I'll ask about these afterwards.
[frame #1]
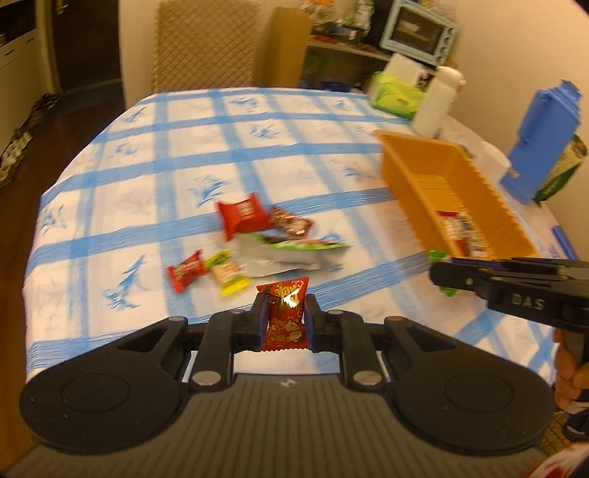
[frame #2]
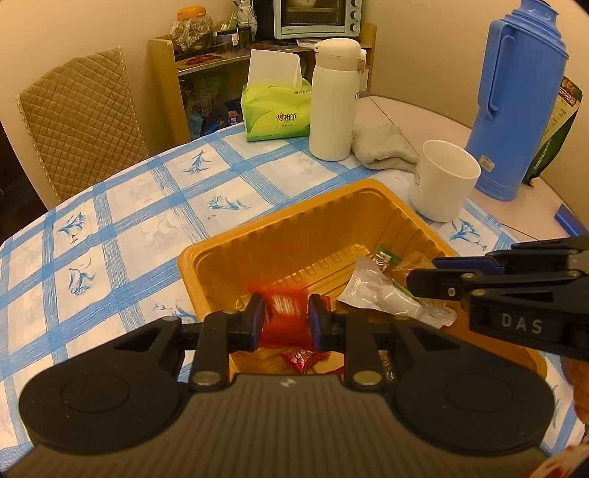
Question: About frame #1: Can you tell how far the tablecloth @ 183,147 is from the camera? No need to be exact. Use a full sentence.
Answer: The tablecloth @ 183,147 is at a depth of 39 centimetres.

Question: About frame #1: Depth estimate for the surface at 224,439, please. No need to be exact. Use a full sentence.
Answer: The estimated depth of the surface at 224,439 from the camera is 4 centimetres.

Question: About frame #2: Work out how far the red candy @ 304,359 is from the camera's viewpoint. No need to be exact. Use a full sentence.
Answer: The camera sees the red candy @ 304,359 at a depth of 20 centimetres.

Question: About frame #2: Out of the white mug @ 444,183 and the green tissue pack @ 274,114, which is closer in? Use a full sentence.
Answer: Depth-wise, of the white mug @ 444,183 and the green tissue pack @ 274,114, the nearer is the white mug.

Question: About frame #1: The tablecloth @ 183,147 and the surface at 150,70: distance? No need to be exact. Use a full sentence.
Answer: The vector from the tablecloth @ 183,147 to the surface at 150,70 has a length of 104 centimetres.

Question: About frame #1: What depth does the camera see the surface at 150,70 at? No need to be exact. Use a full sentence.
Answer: The surface at 150,70 is at a depth of 103 centimetres.

